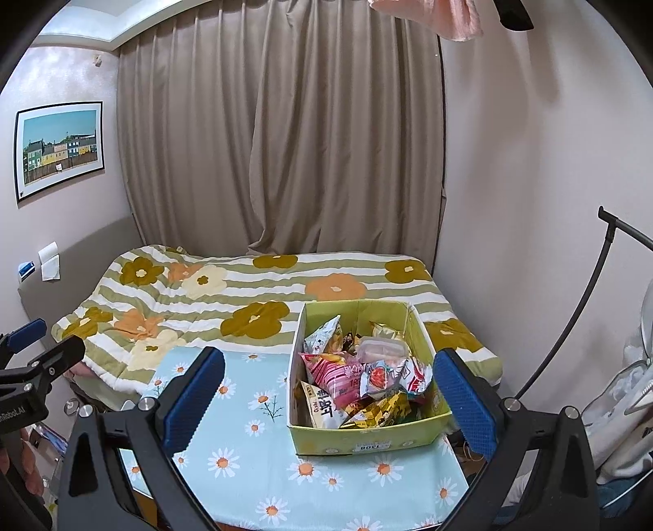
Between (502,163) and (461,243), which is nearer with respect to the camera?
(502,163)

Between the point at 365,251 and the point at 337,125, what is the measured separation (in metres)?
0.840

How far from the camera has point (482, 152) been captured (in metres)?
0.884

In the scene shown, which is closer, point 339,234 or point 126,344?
point 126,344

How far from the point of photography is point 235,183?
146.0 cm

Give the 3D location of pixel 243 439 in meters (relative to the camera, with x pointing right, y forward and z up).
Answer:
(-0.159, 0.388, -0.306)

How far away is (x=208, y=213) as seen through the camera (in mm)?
1565

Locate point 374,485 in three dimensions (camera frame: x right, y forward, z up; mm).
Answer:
(80, 306, -343)

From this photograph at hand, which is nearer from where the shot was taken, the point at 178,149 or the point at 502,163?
the point at 502,163

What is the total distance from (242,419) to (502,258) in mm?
1048

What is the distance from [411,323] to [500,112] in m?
0.964

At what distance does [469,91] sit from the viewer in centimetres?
83.7

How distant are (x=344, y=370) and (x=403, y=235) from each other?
4.563 feet

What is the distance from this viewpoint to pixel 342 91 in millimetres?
1139

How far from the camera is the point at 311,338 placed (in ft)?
1.592

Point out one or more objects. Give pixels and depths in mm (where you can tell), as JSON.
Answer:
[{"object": "light-blue daisy cloth", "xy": [261, 462], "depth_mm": 348}, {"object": "yellow-green cardboard box", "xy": [367, 439], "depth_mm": 312}, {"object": "black stand pole", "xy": [584, 302]}, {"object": "green-striped flower blanket", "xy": [245, 302], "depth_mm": 1126}]

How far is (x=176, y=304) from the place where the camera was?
1.109 m

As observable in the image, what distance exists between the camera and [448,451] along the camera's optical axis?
321 millimetres
